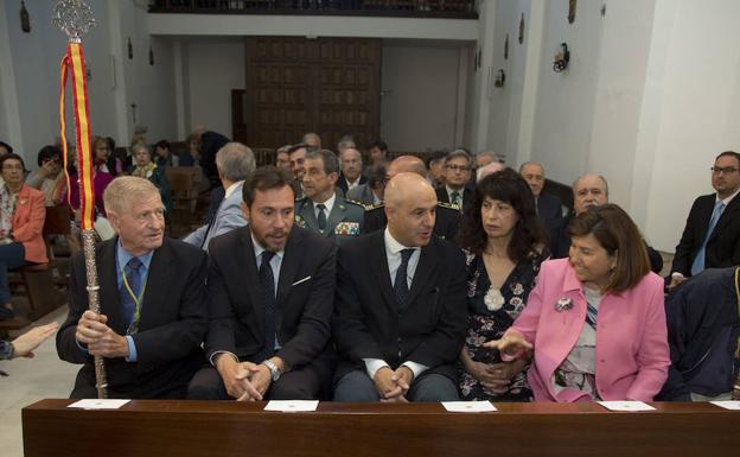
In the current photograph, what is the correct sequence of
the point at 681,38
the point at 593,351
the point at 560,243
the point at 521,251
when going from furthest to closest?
the point at 681,38 → the point at 560,243 → the point at 521,251 → the point at 593,351

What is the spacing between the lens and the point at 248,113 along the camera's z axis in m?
13.3

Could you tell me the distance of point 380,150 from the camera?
26.1 feet

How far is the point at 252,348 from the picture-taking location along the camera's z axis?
2420mm

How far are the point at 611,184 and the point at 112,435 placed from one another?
198 inches

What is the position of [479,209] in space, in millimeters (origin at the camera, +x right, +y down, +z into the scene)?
(543, -94, 2779)

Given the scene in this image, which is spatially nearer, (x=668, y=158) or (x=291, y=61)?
(x=668, y=158)

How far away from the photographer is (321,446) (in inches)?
60.7

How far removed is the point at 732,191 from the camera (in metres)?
4.08

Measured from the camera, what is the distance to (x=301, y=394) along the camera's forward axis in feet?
7.29

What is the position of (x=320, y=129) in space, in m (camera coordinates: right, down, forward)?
(-1.16, -2.32, 13.24)

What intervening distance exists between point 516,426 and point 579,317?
2.77 feet

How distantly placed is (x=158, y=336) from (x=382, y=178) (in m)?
2.57

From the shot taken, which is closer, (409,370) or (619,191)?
(409,370)

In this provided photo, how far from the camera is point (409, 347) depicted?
8.10 ft

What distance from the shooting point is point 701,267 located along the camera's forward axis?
13.8 ft

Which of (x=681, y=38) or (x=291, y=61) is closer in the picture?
(x=681, y=38)

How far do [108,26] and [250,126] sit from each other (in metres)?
3.70

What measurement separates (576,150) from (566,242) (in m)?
3.07

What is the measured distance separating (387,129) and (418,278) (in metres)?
12.3

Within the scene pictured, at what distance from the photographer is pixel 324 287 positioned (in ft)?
8.24

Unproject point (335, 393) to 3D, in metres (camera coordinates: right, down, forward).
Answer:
(-0.15, 0.69, 2.34)

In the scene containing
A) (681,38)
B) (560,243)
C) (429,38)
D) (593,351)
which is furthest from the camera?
(429,38)
